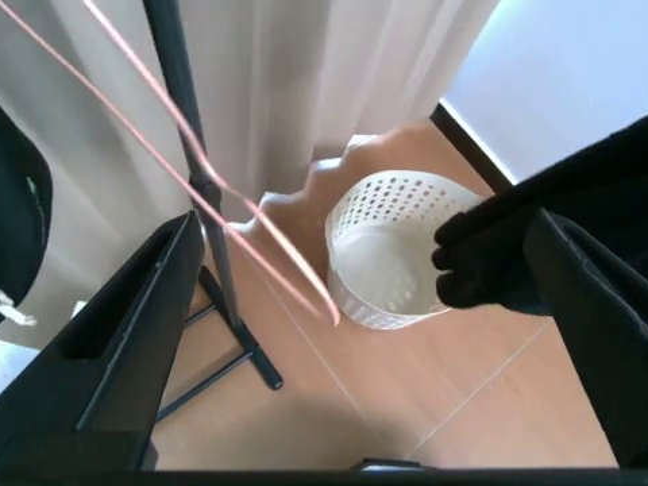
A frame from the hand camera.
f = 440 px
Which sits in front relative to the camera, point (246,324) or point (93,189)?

point (93,189)

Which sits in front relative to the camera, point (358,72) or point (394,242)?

point (358,72)

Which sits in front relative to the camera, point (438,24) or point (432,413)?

point (438,24)

